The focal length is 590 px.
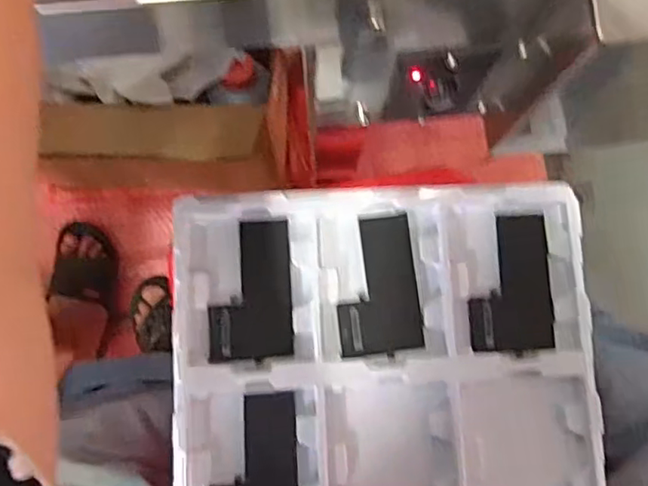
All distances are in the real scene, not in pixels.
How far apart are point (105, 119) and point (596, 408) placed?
581 millimetres

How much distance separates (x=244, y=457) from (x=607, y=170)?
0.87 metres

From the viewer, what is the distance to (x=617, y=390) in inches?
23.25

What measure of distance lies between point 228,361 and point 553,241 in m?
0.27

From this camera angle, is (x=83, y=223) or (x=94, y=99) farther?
(x=83, y=223)

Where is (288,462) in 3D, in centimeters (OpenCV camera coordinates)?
(-2.7, 16.4, 44.3)

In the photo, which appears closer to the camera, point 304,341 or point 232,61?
point 304,341

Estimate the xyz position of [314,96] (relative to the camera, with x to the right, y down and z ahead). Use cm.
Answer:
(-0.7, -12.1, 48.7)

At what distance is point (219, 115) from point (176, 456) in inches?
16.43

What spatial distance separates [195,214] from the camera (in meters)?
0.46

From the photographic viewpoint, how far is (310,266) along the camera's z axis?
0.46m

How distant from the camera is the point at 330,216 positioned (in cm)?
46.5

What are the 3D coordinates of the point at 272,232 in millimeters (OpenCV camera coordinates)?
(-41, -9, 466)

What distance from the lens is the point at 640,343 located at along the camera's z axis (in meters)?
0.65

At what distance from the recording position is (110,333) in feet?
3.16

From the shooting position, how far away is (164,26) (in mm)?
683

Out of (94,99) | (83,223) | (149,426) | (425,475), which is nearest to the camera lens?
(425,475)

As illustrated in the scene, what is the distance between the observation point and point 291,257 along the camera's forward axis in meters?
0.46

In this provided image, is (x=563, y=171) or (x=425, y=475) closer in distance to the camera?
(x=425, y=475)

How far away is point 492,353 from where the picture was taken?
0.46 metres

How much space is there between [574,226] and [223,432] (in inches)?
12.45

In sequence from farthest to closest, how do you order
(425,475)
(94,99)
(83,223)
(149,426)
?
1. (83,223)
2. (94,99)
3. (149,426)
4. (425,475)

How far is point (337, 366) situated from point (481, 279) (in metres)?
0.13
